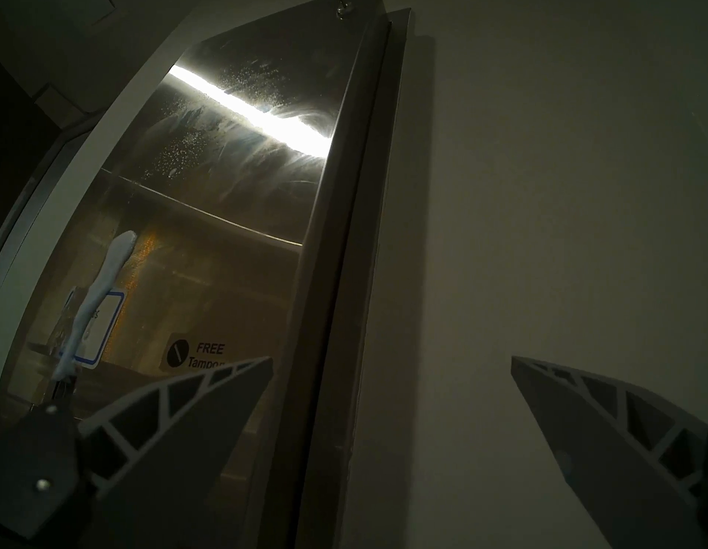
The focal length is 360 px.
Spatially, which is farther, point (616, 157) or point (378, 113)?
point (378, 113)

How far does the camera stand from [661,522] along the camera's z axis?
0.046m

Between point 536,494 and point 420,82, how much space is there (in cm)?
36.1

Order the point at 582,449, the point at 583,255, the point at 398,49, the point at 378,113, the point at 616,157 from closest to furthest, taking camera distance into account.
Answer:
the point at 582,449 < the point at 583,255 < the point at 616,157 < the point at 378,113 < the point at 398,49

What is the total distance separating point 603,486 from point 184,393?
95mm

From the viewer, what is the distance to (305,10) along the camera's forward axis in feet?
1.329

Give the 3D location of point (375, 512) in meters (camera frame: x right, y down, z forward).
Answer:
(0.010, 0.126, 0.181)

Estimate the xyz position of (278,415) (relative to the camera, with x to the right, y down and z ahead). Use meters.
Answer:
(-0.037, 0.068, 0.174)

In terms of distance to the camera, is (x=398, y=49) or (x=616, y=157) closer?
(x=616, y=157)

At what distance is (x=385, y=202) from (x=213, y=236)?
0.129 metres

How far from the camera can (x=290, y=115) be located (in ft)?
0.941

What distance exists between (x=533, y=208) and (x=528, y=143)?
0.220 ft

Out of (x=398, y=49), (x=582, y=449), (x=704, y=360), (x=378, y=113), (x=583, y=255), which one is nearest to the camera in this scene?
(x=582, y=449)

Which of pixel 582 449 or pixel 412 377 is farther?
pixel 412 377

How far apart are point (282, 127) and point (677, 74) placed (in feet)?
1.154

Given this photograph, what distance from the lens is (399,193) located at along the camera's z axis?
284 mm

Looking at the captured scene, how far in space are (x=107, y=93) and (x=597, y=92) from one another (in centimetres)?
221.9

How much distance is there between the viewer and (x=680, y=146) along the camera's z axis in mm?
215

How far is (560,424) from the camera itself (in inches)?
3.08

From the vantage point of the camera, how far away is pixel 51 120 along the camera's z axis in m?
1.644

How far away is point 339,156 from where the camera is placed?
0.255 meters

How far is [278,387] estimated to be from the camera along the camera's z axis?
0.579 feet

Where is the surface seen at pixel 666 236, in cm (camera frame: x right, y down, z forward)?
(19.6, -2.4, 19.1)
